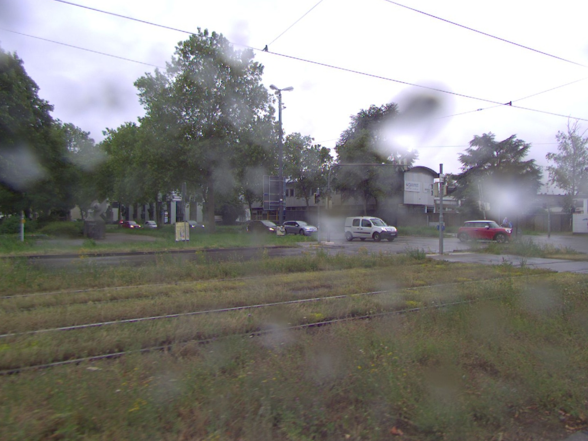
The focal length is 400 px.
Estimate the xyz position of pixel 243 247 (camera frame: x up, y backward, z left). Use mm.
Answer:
(-1241, -19111, 2426)

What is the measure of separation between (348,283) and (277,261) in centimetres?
359

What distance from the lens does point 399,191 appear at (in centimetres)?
6127

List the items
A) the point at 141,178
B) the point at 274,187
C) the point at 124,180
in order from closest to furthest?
1. the point at 274,187
2. the point at 141,178
3. the point at 124,180

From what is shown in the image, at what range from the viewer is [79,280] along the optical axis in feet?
29.1

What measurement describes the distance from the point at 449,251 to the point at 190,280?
11.4 meters

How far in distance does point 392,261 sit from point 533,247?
25.6 feet

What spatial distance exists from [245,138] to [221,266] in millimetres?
25580

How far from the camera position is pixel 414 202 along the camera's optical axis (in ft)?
227

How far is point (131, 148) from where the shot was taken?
40.0 m

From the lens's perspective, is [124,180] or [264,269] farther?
[124,180]

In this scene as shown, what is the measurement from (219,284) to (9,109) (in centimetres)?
2208

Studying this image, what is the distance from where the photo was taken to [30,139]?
77.7ft

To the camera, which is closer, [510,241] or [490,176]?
[510,241]

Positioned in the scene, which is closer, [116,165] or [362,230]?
[362,230]

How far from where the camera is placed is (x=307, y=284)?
28.8 feet

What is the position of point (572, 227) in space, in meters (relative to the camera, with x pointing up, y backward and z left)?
(-0.75, -43.23, -29.91)

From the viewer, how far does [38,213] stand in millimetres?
50821

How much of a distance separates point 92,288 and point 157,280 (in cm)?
156

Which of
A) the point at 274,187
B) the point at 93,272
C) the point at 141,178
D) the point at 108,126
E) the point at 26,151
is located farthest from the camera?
the point at 108,126

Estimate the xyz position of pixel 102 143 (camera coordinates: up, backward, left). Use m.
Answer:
(9.93, -53.63, 25.88)

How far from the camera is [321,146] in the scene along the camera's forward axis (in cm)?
5957

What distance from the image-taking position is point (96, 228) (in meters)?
33.3
